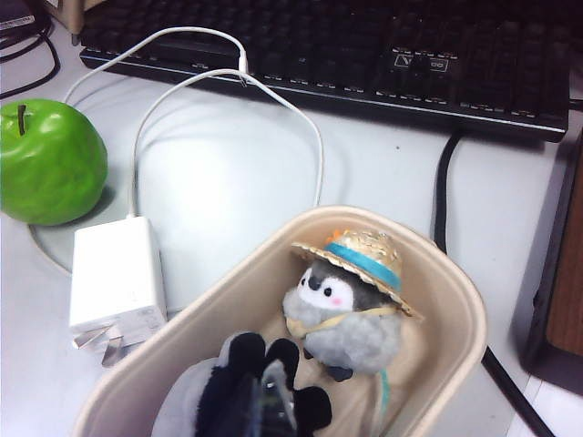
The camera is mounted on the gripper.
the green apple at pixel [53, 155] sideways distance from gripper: 5 inches left
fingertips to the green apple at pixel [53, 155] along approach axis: 7 inches
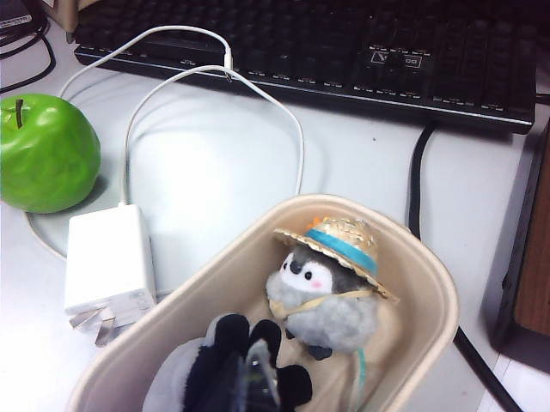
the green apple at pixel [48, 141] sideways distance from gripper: 6 inches left
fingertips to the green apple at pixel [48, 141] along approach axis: 7 inches
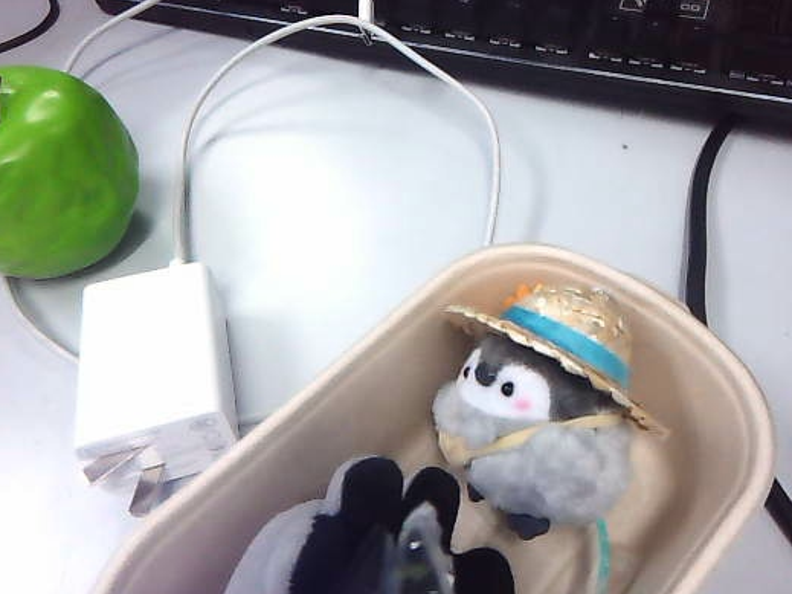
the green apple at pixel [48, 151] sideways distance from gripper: 6 inches left
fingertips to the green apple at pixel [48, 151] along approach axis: 7 inches
